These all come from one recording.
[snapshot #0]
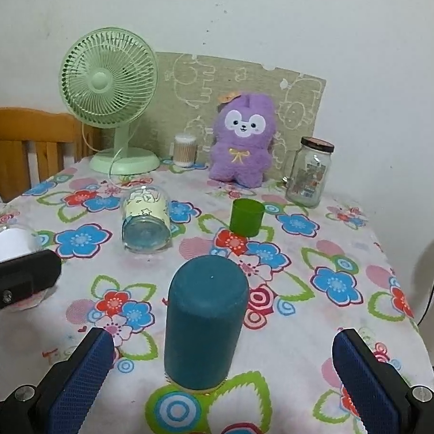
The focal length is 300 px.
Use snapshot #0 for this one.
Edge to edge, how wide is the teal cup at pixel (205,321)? Side to side, the width of the teal cup at pixel (205,321) is about 0.052 meters.
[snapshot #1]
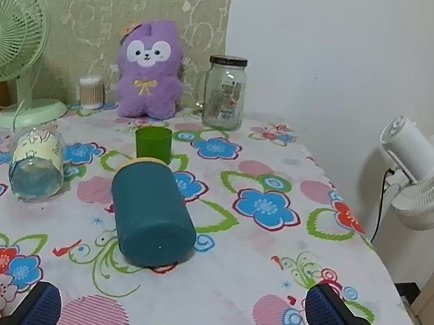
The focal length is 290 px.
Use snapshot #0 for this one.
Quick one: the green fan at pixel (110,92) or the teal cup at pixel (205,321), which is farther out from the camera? As for the teal cup at pixel (205,321) and the green fan at pixel (110,92), the farther away is the green fan.
